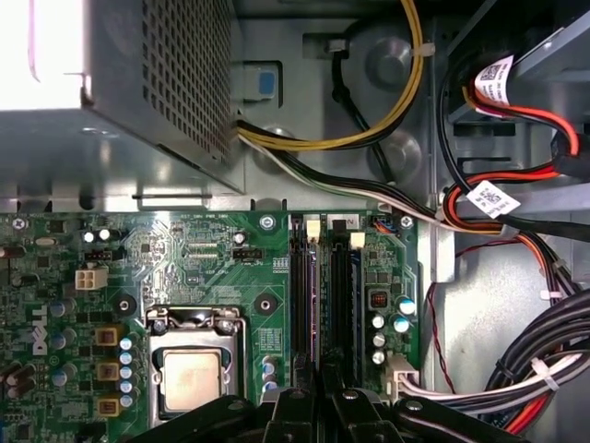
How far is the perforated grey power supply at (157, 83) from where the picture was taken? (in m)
0.077

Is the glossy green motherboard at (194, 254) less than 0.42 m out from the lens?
yes

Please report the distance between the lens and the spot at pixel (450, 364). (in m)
0.204

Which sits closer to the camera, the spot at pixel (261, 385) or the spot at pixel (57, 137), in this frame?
spot at pixel (57, 137)

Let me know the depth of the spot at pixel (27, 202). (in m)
0.199

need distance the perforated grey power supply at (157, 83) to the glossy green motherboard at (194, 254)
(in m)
0.126

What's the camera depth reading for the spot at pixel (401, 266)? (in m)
0.191

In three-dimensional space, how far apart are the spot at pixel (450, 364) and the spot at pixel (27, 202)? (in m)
0.252

